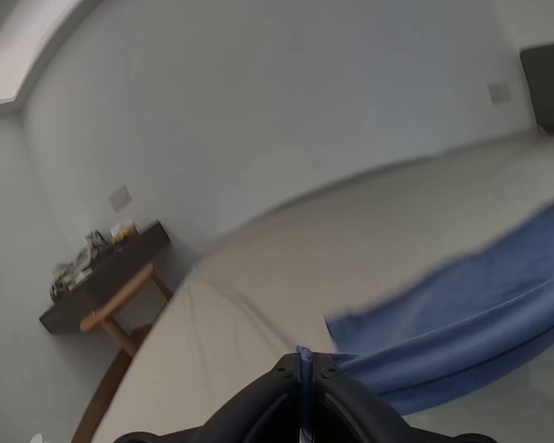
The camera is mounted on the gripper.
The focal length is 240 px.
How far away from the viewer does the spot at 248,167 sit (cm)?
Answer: Approximately 113.7 centimetres.
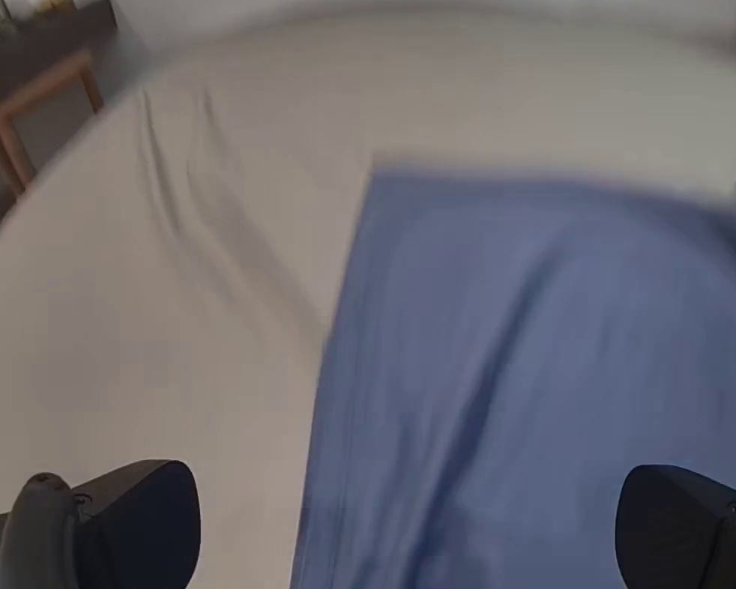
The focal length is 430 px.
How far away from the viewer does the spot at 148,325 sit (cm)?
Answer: Approximately 36.0 centimetres.
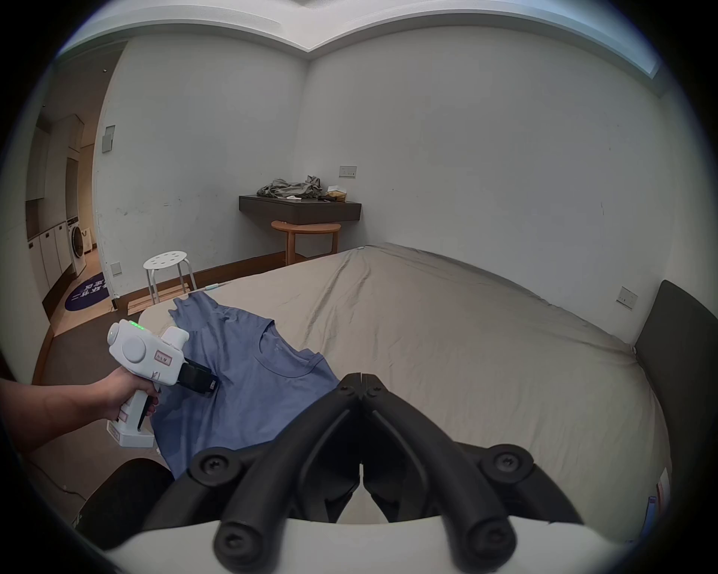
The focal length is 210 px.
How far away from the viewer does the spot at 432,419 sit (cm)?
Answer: Approximately 33.9 centimetres.
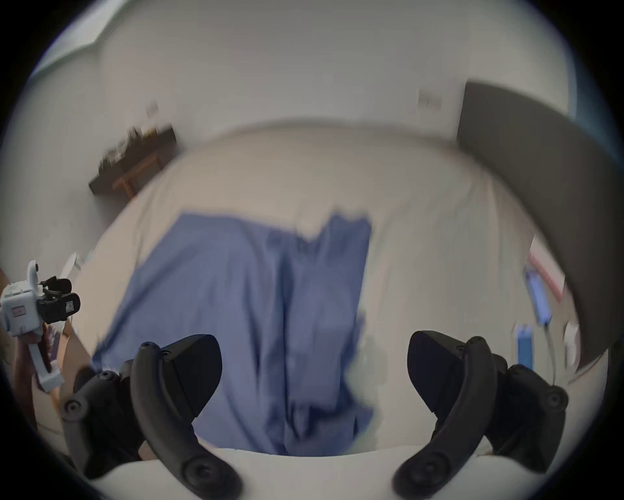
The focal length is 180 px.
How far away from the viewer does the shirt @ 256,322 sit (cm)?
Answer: Approximately 28.7 centimetres.
